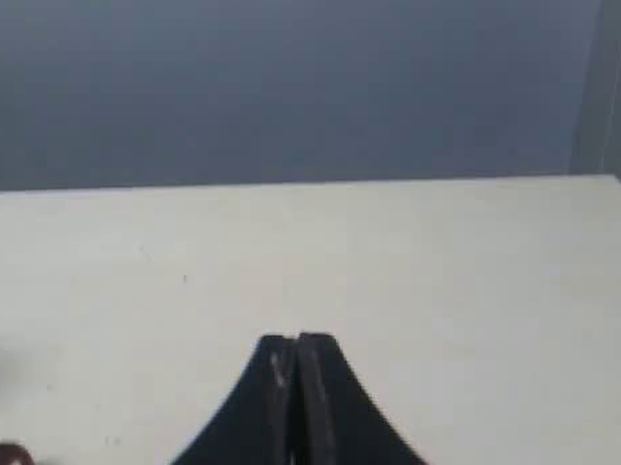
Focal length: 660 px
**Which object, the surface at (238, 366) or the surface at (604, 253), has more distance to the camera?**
surface at (604, 253)

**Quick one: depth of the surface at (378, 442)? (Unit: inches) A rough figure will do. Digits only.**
3

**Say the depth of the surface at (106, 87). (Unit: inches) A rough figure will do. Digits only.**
35

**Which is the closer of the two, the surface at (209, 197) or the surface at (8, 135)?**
surface at (209, 197)

